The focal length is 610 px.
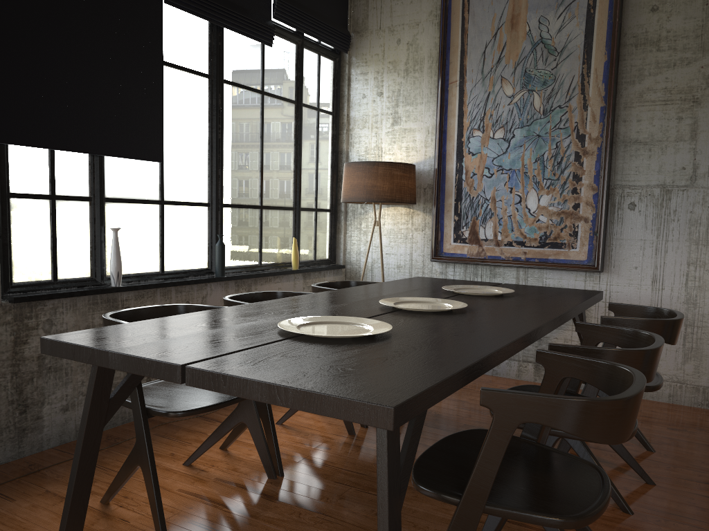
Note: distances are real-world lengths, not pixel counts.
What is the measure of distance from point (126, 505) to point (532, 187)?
4321mm

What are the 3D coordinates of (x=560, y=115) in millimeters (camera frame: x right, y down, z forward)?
(1858, -1530, 5534)

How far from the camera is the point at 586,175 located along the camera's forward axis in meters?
5.46

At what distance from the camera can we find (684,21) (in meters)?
5.05

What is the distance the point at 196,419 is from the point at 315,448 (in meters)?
1.05

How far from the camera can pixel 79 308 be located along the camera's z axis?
13.2ft

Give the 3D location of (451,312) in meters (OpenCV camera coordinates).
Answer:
(0.55, 0.15, 3.50)

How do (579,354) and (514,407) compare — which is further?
(579,354)

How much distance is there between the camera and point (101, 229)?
13.8 ft

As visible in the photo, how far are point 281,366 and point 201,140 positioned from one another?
3358 millimetres

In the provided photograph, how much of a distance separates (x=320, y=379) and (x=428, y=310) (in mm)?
1635

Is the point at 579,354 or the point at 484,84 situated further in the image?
the point at 484,84

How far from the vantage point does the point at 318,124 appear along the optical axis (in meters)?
6.39

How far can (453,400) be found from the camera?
522cm

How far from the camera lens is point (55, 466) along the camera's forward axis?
12.0 feet

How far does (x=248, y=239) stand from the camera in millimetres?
5587

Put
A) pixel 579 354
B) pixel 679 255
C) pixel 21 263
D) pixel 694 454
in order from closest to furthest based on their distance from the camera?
pixel 579 354, pixel 21 263, pixel 694 454, pixel 679 255

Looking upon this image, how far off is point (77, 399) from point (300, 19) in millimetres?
3921

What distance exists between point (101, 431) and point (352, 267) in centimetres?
439

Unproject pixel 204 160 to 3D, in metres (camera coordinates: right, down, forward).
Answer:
(-1.23, -1.03, 5.03)

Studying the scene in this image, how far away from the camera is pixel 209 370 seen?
2038 mm

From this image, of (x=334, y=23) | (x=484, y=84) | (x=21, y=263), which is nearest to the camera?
(x=21, y=263)

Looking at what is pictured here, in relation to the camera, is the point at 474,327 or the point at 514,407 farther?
the point at 474,327
